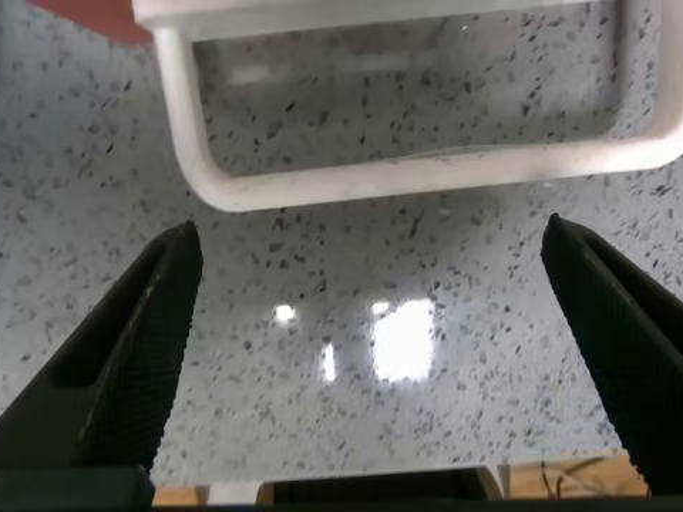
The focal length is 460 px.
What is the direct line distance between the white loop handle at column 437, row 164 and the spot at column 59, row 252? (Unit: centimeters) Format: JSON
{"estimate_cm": 13.3}
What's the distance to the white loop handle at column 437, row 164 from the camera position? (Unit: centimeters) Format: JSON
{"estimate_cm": 12.8}
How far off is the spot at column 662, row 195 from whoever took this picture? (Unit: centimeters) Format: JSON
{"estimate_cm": 16.7}
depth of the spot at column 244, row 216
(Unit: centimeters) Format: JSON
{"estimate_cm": 16.1}
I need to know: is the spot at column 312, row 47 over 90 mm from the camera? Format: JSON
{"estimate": true}
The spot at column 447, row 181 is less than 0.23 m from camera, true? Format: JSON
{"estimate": true}
